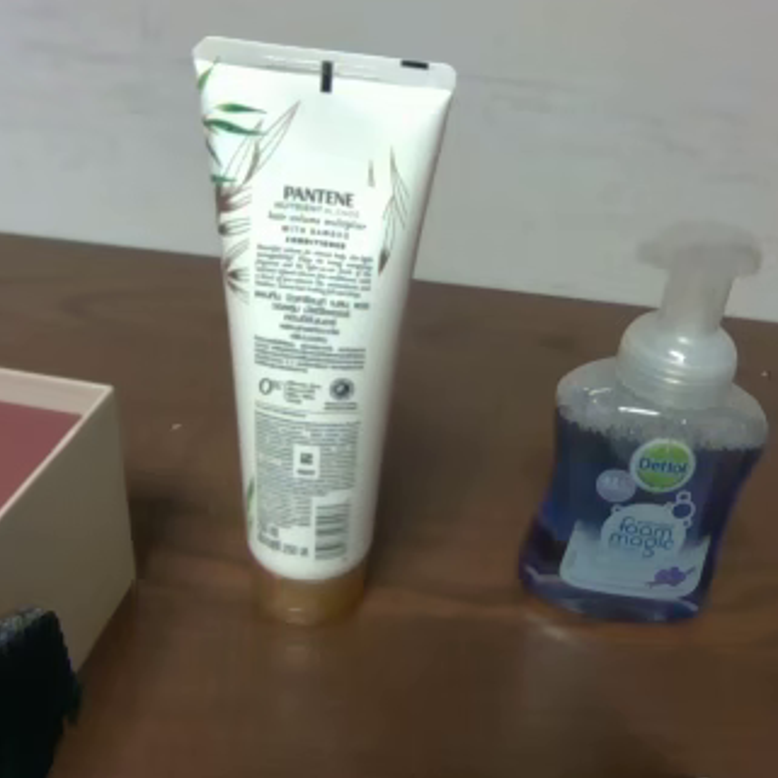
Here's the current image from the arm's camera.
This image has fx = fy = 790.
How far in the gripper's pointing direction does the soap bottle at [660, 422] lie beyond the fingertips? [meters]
0.180 m from the fingertips.

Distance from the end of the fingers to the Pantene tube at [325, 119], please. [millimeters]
I estimate 179 mm.

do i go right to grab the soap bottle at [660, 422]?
yes

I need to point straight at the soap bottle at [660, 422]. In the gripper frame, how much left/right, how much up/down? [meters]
Move the gripper 0.080 m to the right and 0.056 m down.

